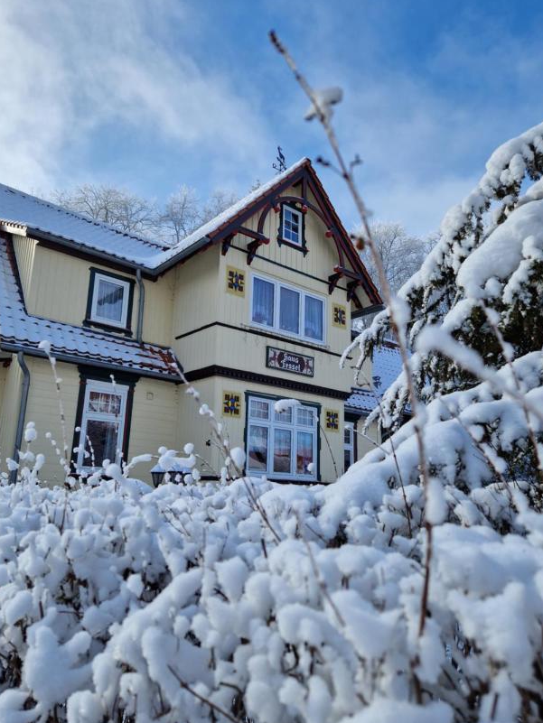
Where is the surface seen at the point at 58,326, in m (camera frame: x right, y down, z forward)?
(-4.85, -0.80, 11.24)

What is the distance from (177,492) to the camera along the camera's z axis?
321 cm

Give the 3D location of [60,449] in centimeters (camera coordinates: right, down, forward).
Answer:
(-447, 186, 1043)

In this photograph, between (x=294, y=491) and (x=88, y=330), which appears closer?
(x=294, y=491)

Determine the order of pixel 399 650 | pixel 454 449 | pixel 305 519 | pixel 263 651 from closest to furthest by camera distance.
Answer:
pixel 399 650 < pixel 263 651 < pixel 305 519 < pixel 454 449

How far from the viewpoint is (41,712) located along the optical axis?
1581 mm

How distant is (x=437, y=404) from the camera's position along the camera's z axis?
10.3ft

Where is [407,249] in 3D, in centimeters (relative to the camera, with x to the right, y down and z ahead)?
(893, -733, 3264)

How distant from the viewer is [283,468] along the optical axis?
40.7 ft

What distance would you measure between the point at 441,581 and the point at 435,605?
0.31 ft

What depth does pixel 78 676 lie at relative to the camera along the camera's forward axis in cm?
159

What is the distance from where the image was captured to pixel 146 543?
1.96m

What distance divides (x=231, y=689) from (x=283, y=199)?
13766mm

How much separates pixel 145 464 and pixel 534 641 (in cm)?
1123

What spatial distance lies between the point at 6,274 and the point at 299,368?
7.47 metres

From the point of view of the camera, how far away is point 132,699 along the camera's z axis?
1.46m

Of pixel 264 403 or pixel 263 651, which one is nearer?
pixel 263 651

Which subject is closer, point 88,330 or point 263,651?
point 263,651

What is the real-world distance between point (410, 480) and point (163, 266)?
448 inches

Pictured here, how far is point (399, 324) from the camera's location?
1.12 meters

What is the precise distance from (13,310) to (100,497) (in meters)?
9.67

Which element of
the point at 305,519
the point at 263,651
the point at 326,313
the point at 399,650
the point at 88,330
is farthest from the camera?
the point at 326,313

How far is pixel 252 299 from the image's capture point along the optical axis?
12956mm
